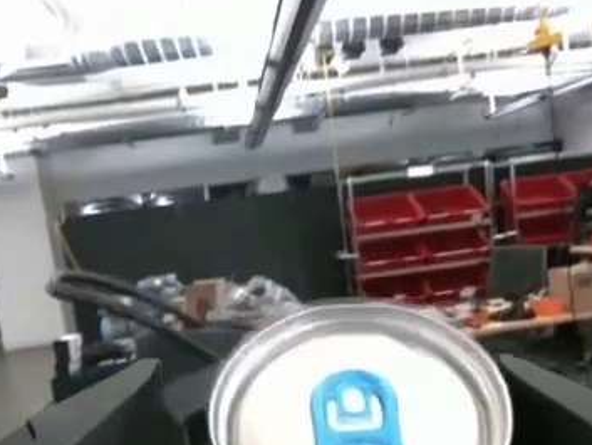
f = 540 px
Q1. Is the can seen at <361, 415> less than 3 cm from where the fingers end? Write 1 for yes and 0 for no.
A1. 1

